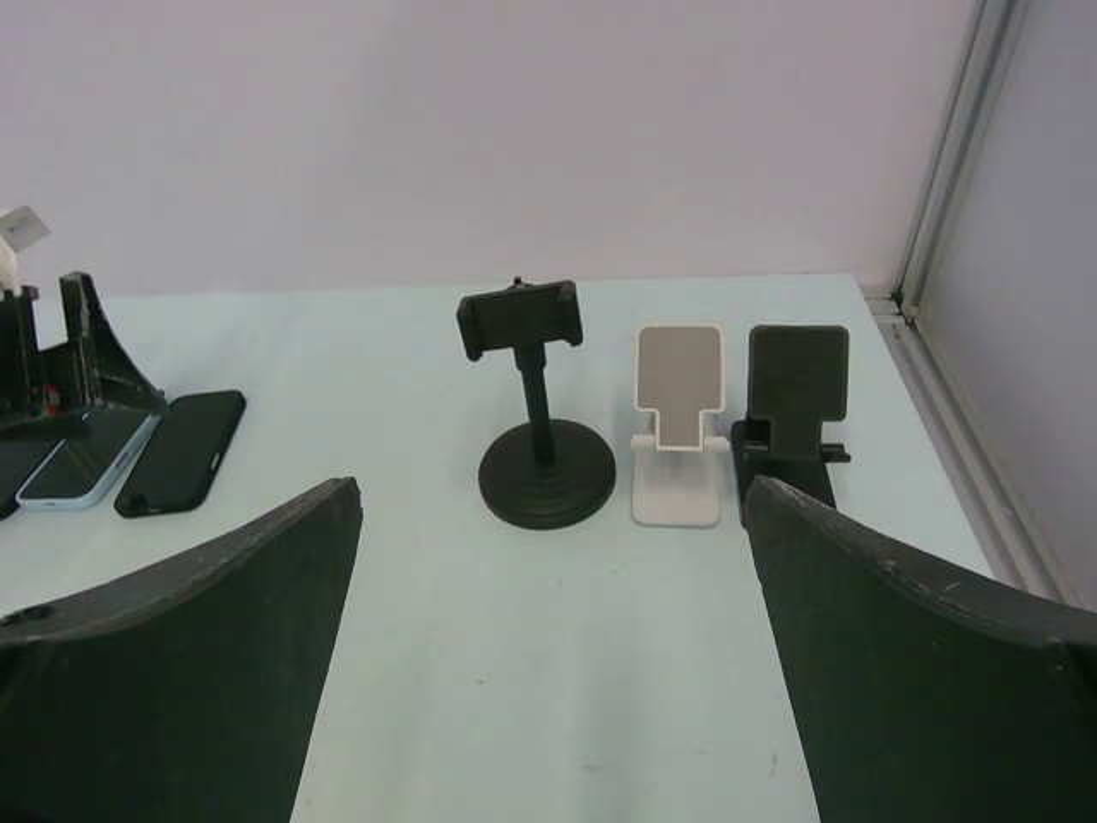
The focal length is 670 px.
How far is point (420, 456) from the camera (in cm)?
58.1
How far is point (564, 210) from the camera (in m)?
0.724
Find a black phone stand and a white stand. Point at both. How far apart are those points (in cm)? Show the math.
Black phone stand: at (545, 472), depth: about 53.3 cm
White stand: at (679, 359), depth: about 48.9 cm
Gap in the image plane: about 13.0 cm
Depth gap = 53.3 - 48.9 = 4.4 cm
Distance = sqrt(gap in the image plane^2 + depth gap^2) = sqrt(13.0^2 + 4.4^2) = 13.7 cm
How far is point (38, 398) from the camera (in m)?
0.456
